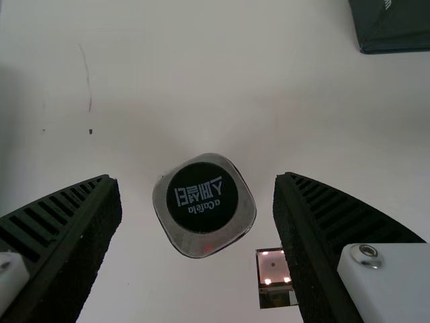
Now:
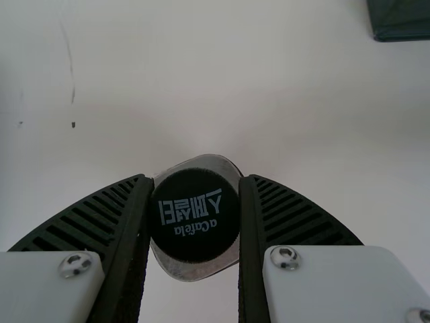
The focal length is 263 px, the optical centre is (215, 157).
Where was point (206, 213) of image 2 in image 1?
[211, 195]
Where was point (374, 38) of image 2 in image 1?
[360, 51]
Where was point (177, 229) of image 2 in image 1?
[190, 208]
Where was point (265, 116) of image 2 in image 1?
[262, 121]
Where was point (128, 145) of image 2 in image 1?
[140, 147]
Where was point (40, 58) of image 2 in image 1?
[61, 70]
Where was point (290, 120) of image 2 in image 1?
[285, 125]
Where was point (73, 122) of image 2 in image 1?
[91, 129]
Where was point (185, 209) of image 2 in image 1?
[195, 193]
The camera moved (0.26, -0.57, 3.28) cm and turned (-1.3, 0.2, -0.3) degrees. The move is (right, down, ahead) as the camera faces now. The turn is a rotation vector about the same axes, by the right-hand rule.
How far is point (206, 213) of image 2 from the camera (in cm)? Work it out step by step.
In image 1: (211, 195)
Lens distortion: small
With the camera's turn undone = (211, 195) rotated by (1.3, -0.2, 0.3) degrees = (210, 189)
Disparity in y = 189 - 213 = -24 px
Pixels from centre = 189 - 157 = 32 px
Depth = (focal length * move down - pixels from centre * move ahead) / disparity = (263 * (-0.57) - 32 * 3.28) / (-24) = (-149.91 - 104.96) / (-24) = -254.87 / (-24) = 10.6 cm
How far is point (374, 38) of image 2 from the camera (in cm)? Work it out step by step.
In image 1: (360, 51)
Lens distortion: small
With the camera's turn undone = (360, 51) rotated by (1.3, -0.2, 0.3) degrees = (361, 45)
Disparity in x = 361 - 374 = -13 px
Pixels from centre = 361 - 215 = 146 px
Depth = (focal length * move right - pixels from centre * move ahead) / disparity = (263 * 0.26 - 146 * 3.28) / (-13) = (68.38 - 478.88) / (-13) = -410.5 / (-13) = 31.6 cm
